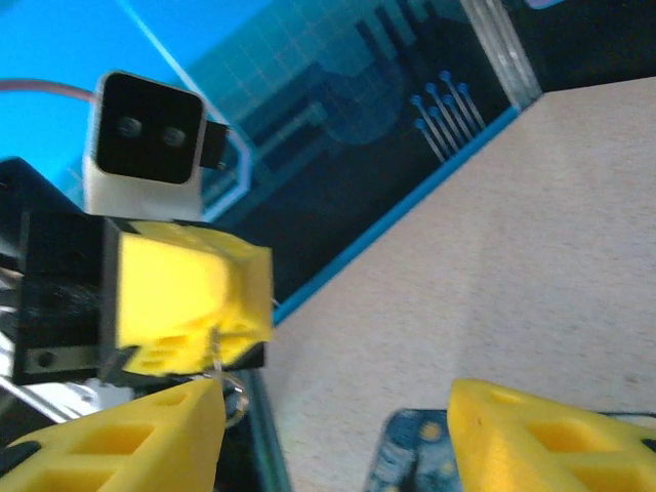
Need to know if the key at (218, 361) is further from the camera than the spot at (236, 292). yes
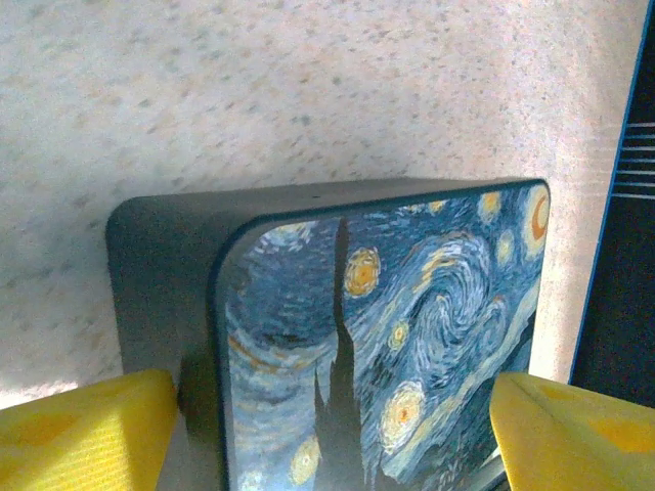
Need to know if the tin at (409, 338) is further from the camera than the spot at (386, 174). no
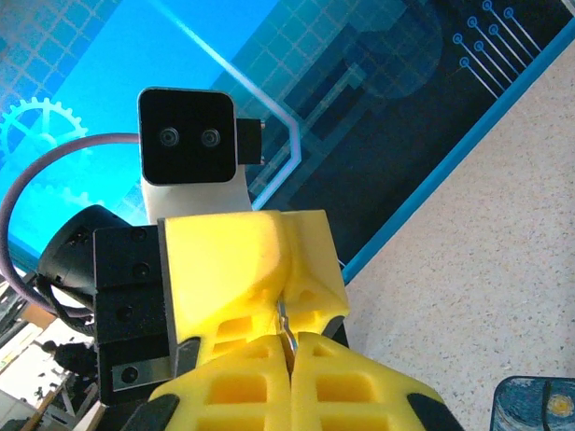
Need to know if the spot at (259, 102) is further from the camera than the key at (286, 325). yes
